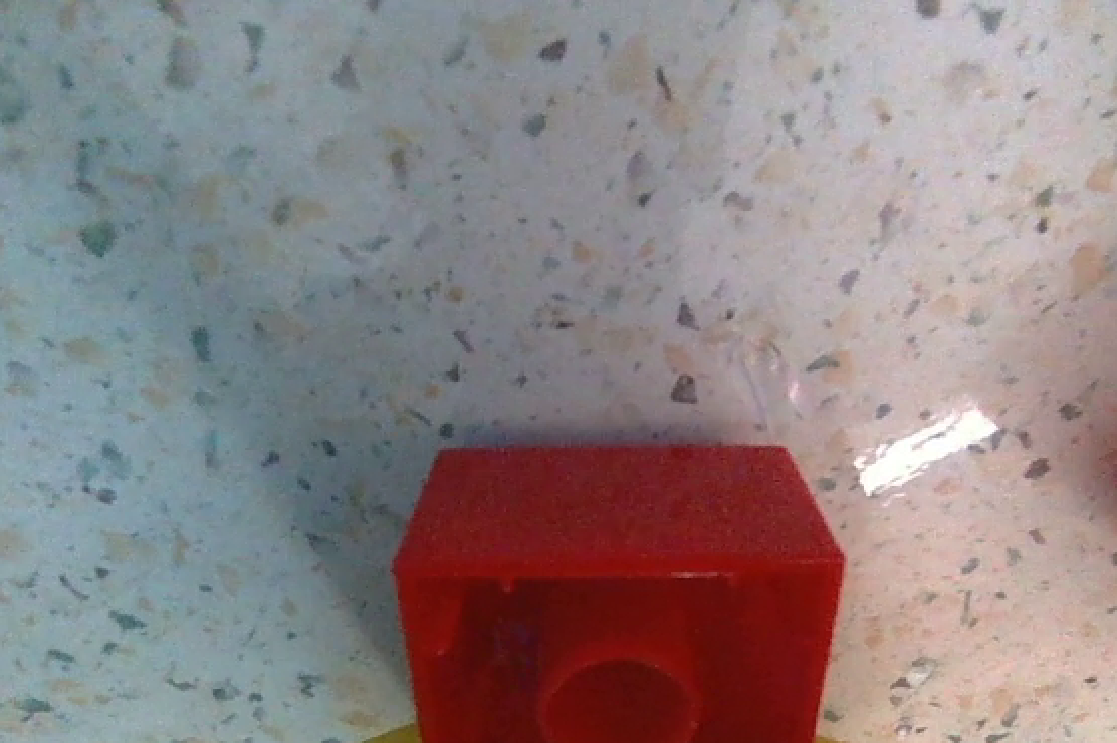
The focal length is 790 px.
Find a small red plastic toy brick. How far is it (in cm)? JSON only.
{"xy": [617, 609], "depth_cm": 7.1}
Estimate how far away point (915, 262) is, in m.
0.07
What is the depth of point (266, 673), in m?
0.09
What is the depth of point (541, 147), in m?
0.06
